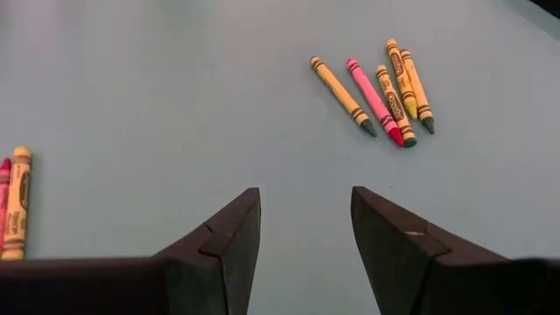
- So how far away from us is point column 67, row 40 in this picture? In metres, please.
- 0.265 metres
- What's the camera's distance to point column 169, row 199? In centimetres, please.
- 17.5 centimetres
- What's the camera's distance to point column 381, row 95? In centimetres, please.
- 22.7 centimetres
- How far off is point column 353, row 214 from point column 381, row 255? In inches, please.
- 1.0 inches
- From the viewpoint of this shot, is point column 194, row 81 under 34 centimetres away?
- yep
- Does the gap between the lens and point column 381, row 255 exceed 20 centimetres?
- nope
